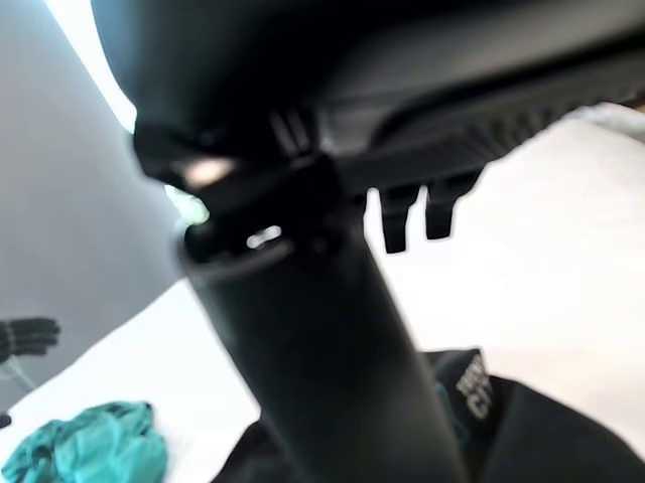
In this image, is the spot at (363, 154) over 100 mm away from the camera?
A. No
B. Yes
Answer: A. No
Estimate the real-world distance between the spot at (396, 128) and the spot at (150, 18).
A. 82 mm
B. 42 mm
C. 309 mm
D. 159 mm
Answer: B. 42 mm
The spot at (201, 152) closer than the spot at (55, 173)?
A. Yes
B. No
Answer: A. Yes
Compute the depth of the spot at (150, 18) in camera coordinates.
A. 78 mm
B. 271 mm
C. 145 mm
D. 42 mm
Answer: D. 42 mm
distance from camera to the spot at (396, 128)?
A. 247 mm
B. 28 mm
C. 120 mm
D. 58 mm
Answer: D. 58 mm
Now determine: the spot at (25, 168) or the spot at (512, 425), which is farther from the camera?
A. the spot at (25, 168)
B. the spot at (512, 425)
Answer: A. the spot at (25, 168)
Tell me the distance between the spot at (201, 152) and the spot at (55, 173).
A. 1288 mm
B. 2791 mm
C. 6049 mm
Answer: A. 1288 mm
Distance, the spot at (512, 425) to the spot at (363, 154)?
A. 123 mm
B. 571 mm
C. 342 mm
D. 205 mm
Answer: D. 205 mm
